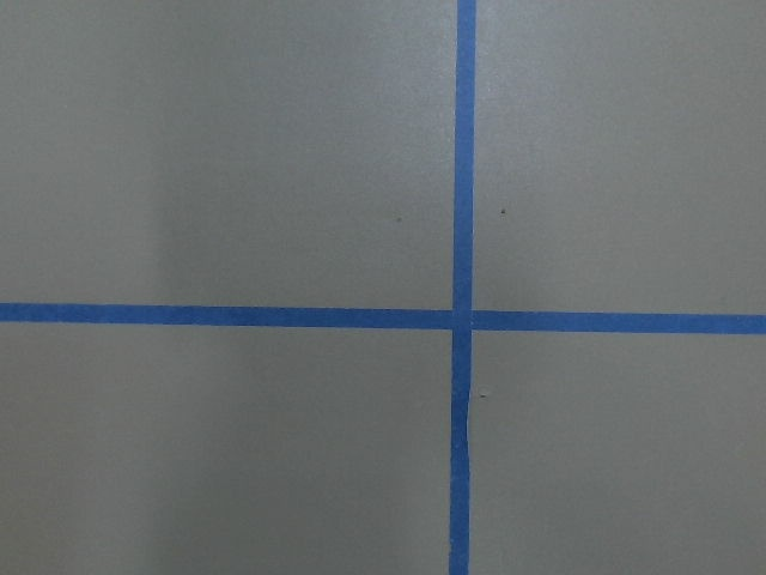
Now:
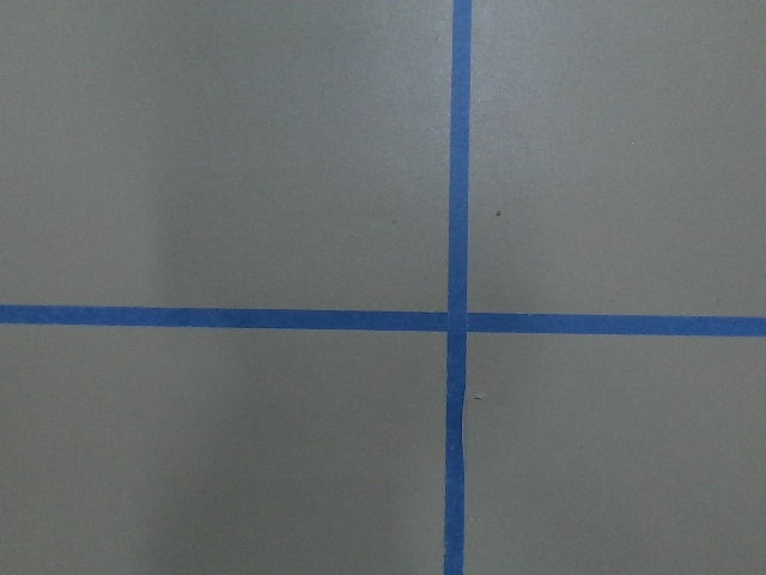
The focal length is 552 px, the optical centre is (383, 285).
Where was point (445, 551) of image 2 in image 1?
[451, 549]
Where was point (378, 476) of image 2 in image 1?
[383, 474]
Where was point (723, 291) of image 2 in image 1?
[728, 289]
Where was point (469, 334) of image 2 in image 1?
[474, 332]
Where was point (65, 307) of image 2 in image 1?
[70, 305]
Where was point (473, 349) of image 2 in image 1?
[478, 347]
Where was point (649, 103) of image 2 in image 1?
[654, 101]
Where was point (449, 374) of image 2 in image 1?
[454, 372]
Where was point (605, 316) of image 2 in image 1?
[610, 314]
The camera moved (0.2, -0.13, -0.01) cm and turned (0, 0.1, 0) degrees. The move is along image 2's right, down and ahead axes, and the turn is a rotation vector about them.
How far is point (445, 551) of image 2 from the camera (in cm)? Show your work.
Same point in image 1: (451, 549)
Lens distortion: small
Without the rotation = (451, 549) rotated by (0, -0.1, 0) degrees = (450, 549)
Parallax in x = 450 - 445 = 5 px, too small to triangulate
Depth by eye ≈ 27.7 cm
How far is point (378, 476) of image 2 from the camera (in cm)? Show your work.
Same point in image 1: (383, 474)
Lens distortion: small
Without the rotation = (383, 474) rotated by (0, -0.1, 0) degrees = (382, 474)
Parallax in x = 382 - 378 = 4 px, too small to triangulate
Depth by eye ≈ 28.1 cm
